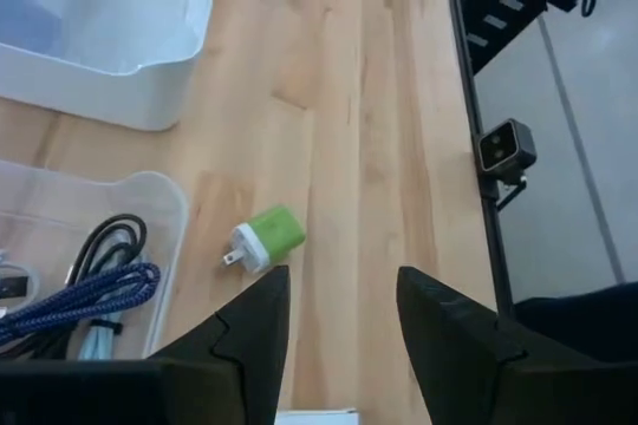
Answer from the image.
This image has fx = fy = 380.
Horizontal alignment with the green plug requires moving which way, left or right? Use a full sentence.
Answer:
Relative to the end effector, the green plug falls on the left.
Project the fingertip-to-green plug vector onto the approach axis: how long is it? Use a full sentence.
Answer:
To be level with the green plug, the gripper must still advance 5.0in.
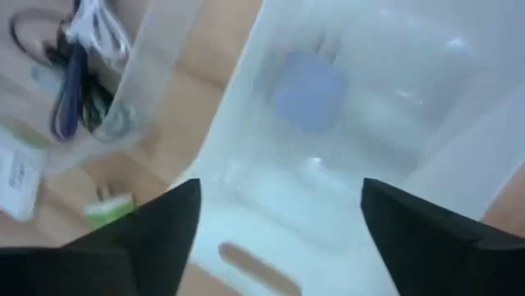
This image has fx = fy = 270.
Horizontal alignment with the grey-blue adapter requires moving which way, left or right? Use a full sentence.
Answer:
Relative to the end effector, the grey-blue adapter falls on the right.
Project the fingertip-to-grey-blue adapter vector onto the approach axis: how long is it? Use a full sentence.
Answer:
To be level with the grey-blue adapter, the gripper must still advance 4.5in.
